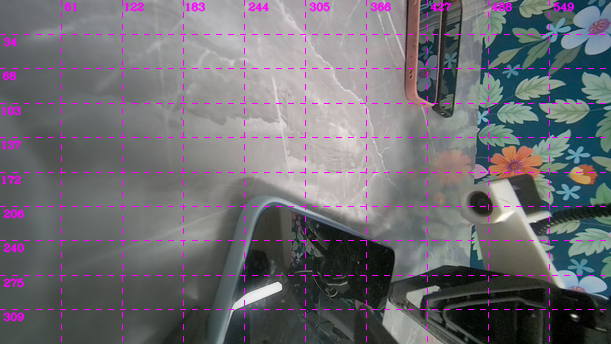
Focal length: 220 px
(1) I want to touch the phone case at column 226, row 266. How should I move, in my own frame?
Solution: Left: 2.4 centimeters, up: 1.3 centimeters, forward: 1.6 centimeters.
